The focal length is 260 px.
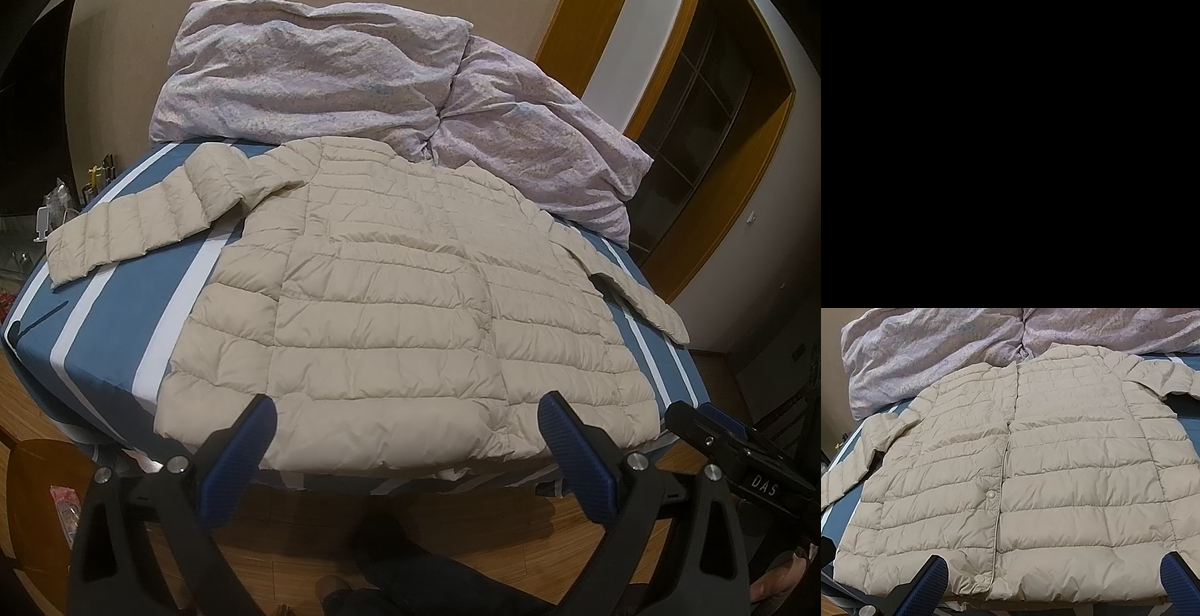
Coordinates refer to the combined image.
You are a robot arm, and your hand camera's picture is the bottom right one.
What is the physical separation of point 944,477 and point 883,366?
0.57 m

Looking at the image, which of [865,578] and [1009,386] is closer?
[865,578]

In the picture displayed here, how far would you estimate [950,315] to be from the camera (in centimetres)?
58.9

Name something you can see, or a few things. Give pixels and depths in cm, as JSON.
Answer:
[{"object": "lilac crumpled duvet", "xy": [1039, 308], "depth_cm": 56.3}, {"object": "beige quilted puffer jacket", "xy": [1039, 479], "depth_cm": 28.6}]

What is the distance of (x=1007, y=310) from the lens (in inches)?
23.39

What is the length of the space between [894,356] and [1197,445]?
793 millimetres

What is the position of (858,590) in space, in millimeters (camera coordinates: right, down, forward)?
(-224, 171, 281)

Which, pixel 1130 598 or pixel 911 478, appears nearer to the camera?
pixel 1130 598

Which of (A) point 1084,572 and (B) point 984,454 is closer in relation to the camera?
(A) point 1084,572

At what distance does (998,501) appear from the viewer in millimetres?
288

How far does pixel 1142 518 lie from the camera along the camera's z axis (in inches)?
8.58

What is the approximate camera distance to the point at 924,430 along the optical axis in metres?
0.49

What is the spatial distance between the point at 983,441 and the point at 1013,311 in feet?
1.47

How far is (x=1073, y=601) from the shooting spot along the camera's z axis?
0.20 metres

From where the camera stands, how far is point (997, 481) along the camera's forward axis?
11.97 inches

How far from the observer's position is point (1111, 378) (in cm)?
43.5

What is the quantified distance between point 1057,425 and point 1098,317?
356 millimetres

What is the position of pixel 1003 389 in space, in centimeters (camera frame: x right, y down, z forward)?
(-1.7, -14.9, 51.2)
